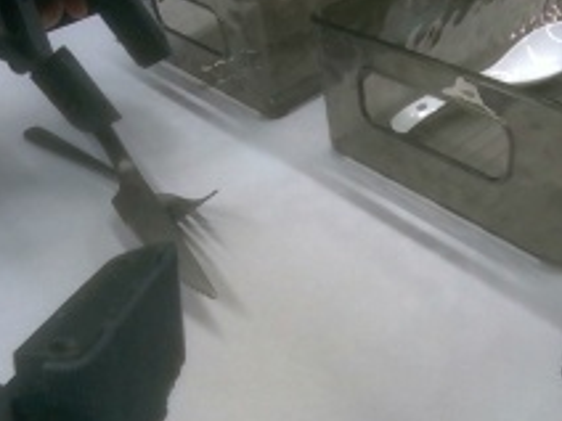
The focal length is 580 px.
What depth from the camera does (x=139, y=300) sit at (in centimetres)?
8.1

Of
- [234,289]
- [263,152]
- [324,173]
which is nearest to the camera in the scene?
[234,289]

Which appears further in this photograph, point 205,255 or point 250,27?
point 250,27

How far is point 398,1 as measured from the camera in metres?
0.312

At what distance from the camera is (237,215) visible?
0.295 m

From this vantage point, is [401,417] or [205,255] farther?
[205,255]

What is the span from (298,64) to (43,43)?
141 mm

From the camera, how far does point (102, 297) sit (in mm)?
81

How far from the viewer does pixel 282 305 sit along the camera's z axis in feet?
0.801

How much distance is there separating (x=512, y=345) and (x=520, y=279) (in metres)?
0.035

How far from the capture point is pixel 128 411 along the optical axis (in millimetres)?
76

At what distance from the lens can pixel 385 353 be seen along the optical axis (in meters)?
0.217

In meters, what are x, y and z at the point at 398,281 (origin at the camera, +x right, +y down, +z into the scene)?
(0.051, 0.031, 0.243)

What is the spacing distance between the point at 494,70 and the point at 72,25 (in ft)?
1.205

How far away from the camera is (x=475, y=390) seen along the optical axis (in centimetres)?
19.9

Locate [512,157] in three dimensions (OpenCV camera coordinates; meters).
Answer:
(0.091, -0.021, 0.220)

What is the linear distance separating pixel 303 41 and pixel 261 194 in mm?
102

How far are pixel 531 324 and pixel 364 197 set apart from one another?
0.105m

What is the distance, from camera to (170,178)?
1.077ft

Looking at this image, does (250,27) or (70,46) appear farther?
(70,46)

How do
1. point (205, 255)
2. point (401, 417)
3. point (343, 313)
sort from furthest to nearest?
1. point (205, 255)
2. point (343, 313)
3. point (401, 417)

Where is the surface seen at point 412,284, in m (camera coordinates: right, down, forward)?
(0.056, 0.032, 0.241)

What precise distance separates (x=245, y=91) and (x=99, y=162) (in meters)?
0.098
